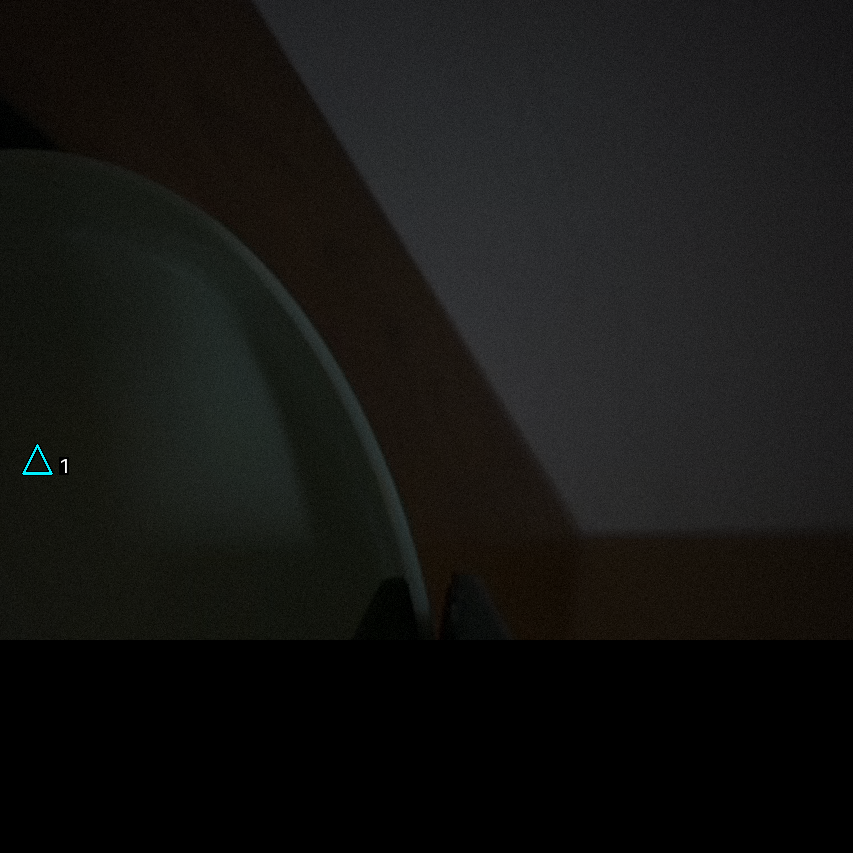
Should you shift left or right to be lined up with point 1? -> left
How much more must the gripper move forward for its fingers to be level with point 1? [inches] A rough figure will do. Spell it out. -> two inches
